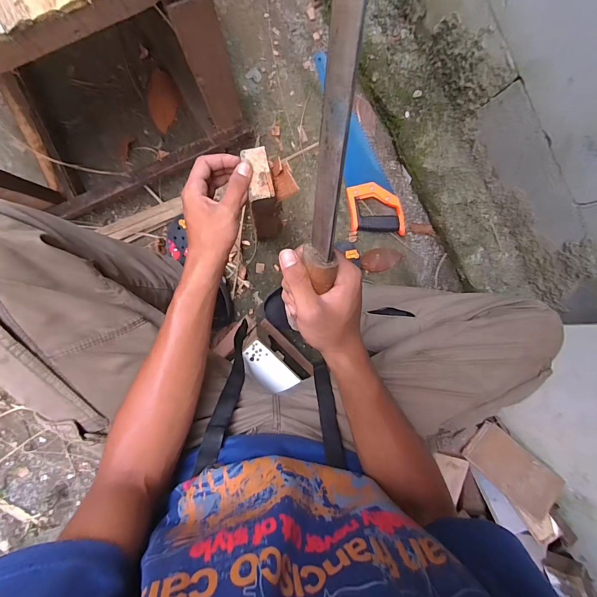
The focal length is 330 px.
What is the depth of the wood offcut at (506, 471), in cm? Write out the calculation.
Opposite edges: (471, 439), (553, 506)
Physical size ≈ 24.6 cm
Size in the image = √((553 - 471)² + (506 - 439)²) = 106 px
Depth = focal length · physical size / size in the image = 330 · 24.6 / 106 = 76.6 cm
